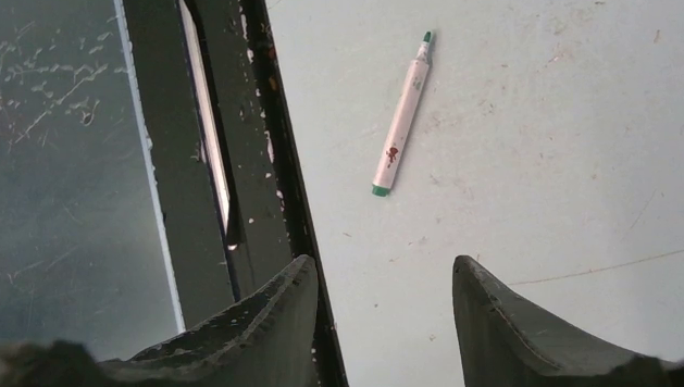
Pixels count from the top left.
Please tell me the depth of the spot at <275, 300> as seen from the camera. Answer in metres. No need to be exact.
0.11 metres

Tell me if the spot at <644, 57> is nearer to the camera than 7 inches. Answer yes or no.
No

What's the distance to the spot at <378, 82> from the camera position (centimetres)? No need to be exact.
33 centimetres

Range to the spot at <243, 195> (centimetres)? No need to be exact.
38 centimetres

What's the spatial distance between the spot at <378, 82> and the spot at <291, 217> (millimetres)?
120 millimetres

